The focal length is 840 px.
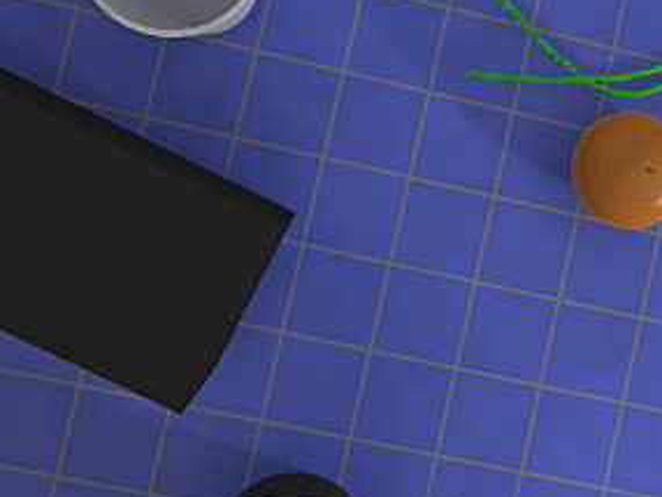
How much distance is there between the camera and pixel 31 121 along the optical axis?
38.7 cm

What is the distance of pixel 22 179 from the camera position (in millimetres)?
389

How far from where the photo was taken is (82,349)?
0.396 meters

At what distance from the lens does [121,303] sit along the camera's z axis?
39.3 cm

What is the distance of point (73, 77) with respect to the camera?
478mm
